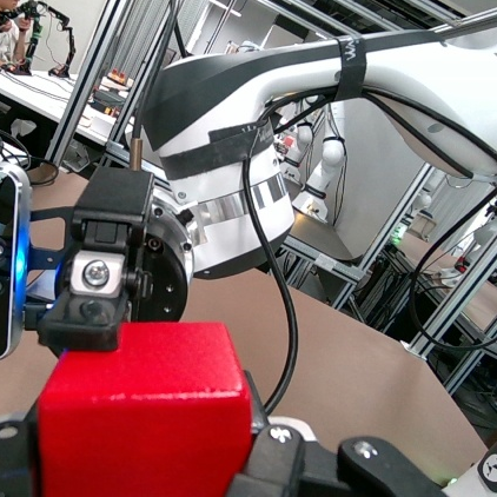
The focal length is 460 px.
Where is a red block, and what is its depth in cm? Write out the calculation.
Location: (147, 419)
Edges: (39, 409), (250, 409)
Span in the image = 250 - 39 = 211 px
Physical span ≈ 5.0 cm
Depth = focal length · physical span / span in the image = 460 · 5.0 / 211 = 10.9 cm
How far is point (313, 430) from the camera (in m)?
0.731
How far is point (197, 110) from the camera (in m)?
0.356
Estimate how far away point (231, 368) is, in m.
0.119
